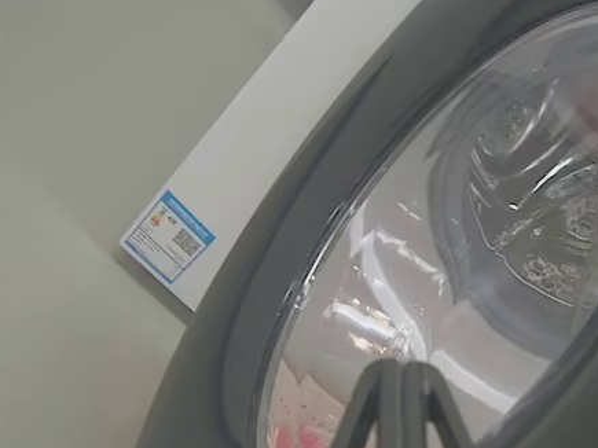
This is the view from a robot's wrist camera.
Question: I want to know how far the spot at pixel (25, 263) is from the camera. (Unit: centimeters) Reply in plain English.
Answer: The distance between the lens and the spot at pixel (25, 263) is 73.6 centimeters.

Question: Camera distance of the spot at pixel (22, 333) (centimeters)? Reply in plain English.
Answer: Seen from the camera, the spot at pixel (22, 333) lies at a depth of 68.9 centimeters.

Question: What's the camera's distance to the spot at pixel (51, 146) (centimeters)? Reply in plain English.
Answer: The spot at pixel (51, 146) lies at roughly 84.5 centimeters from the camera.

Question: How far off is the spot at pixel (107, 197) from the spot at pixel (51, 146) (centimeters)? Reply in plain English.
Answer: The actual distance between the spot at pixel (51, 146) and the spot at pixel (107, 197) is close to 8.7 centimeters.

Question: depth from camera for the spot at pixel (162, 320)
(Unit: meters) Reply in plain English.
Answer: In this image, the depth of the spot at pixel (162, 320) is roughly 0.787 meters.

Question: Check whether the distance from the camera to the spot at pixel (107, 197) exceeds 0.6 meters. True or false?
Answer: True.

